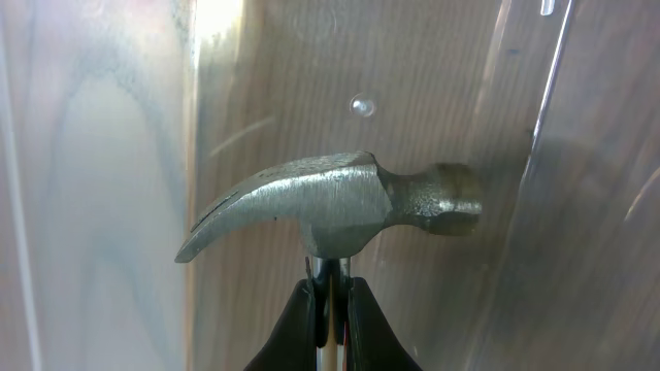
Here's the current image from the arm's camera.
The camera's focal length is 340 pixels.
Operator: Taking depth into account, what's the distance between the surface at (626, 276) and the surface at (612, 255), in inches? Number only.
Robot: 0.6
Operator: What depth does the camera see the surface at (341, 82) at, in inches? Number only.
Robot: 6.1
Operator: is the surface at (612, 255) closer than 20in to the camera
True or false?
Robot: true
